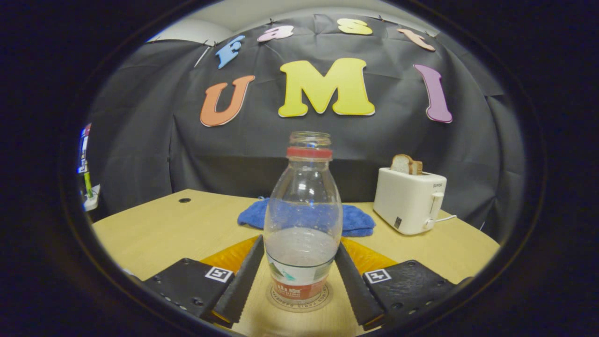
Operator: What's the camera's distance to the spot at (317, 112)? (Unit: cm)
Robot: Roughly 49.0 cm.
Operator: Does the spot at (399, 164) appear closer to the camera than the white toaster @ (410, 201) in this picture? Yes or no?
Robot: no
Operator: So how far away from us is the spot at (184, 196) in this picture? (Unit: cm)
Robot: Maybe 53.1 cm.
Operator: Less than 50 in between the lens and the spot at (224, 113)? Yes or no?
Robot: yes
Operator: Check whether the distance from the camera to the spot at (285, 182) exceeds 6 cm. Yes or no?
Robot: yes
